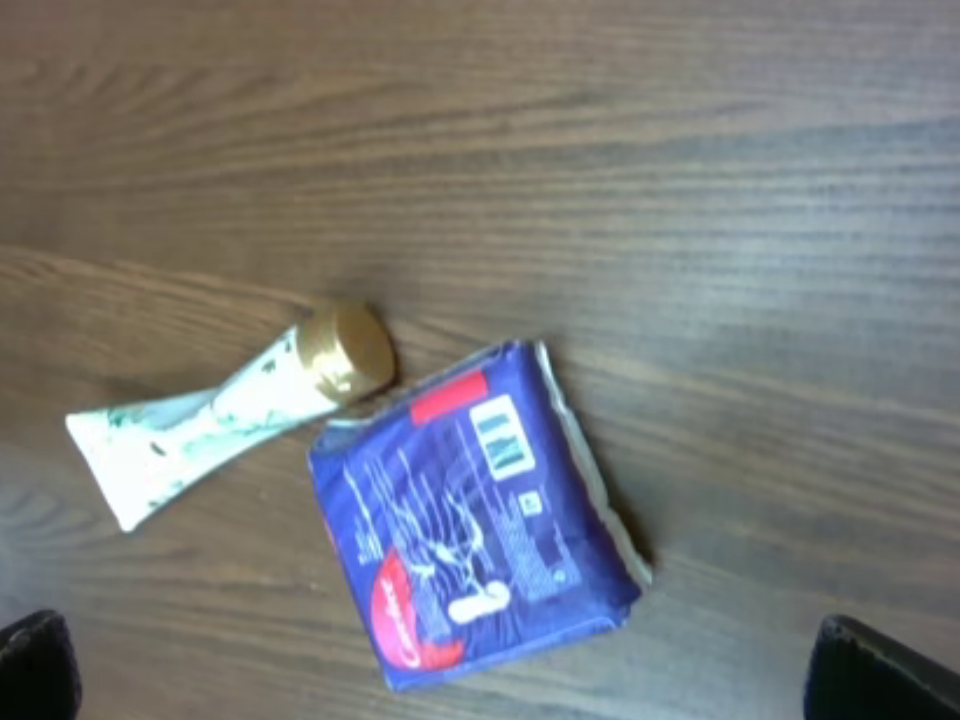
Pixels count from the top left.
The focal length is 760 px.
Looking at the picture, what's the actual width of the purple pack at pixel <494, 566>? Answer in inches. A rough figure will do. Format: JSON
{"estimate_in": 5}
